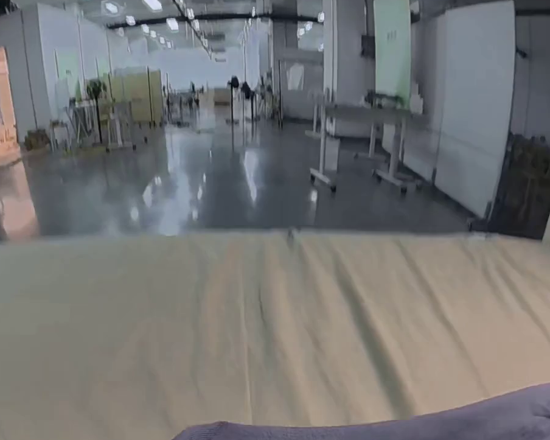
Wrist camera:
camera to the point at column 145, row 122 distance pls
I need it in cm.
Estimated at 624.0 centimeters.
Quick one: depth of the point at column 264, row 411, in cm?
35.1 centimeters from the camera.
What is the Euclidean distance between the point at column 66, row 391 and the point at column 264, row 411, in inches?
They're about 9.8 inches apart.
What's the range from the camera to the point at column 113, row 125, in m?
About 5.003 meters.
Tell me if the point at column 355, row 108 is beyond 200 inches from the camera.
no
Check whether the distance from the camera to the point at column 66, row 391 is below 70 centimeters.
yes
